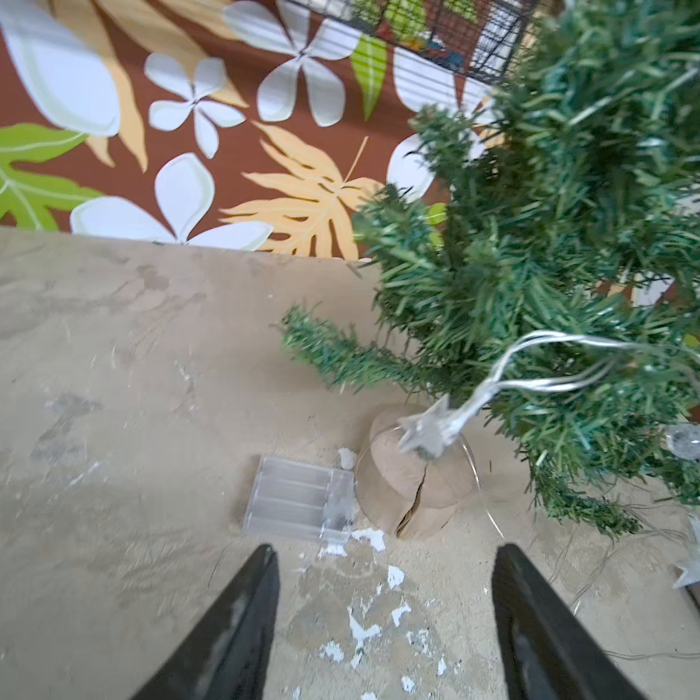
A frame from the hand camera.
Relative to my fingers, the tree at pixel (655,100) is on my right.
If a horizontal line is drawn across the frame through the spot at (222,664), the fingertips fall above it.
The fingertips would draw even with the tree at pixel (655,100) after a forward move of 10 centimetres.
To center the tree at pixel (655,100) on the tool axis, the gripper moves 9 centimetres right and 10 centimetres up.
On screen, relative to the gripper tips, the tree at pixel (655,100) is higher.
